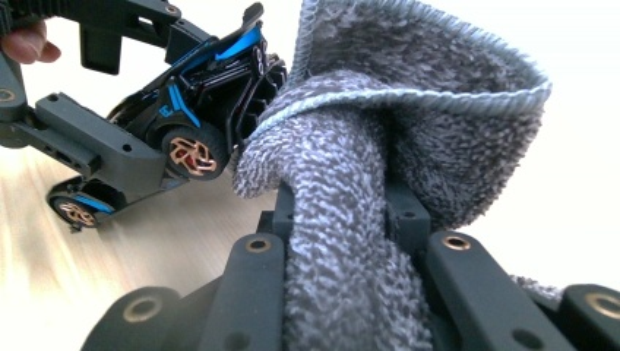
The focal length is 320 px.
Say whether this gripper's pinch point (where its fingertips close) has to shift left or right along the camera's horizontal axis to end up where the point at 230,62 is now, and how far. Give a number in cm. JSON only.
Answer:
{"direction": "left", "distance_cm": 4.3}

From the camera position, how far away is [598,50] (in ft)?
0.737

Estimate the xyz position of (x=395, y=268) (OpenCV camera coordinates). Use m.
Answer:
(0.019, 0.021, 0.071)

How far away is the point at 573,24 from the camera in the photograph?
0.249 metres

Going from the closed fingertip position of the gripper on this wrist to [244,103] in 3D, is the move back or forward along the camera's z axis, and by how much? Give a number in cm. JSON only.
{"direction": "forward", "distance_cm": 2.6}

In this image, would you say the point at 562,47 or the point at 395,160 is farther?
the point at 562,47

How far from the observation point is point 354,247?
0.068m

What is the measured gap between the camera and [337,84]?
3.50 inches

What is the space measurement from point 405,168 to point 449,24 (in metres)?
0.039

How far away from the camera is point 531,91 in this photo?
0.068 m

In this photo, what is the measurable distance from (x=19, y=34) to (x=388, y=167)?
0.538 ft

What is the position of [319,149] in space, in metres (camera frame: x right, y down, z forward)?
(0.003, -0.006, 0.080)

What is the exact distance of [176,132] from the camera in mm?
130

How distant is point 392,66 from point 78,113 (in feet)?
0.349

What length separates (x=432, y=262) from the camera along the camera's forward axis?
69 millimetres

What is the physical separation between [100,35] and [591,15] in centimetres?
34.9

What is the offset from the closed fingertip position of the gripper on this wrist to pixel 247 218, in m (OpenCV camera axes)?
(-0.042, 0.017, 0.060)

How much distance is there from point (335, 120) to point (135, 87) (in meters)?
0.257

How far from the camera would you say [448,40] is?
78 mm

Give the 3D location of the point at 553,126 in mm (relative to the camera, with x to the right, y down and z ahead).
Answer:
(144, -29, 186)

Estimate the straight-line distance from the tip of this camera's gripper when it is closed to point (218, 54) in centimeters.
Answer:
7.8

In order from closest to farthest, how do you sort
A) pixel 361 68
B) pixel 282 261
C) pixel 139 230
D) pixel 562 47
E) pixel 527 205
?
pixel 282 261, pixel 361 68, pixel 527 205, pixel 139 230, pixel 562 47

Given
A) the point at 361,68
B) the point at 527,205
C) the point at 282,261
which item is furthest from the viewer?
the point at 527,205

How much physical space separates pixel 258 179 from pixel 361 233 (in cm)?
3.8

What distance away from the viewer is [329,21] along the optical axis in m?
0.085

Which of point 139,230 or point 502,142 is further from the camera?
point 139,230
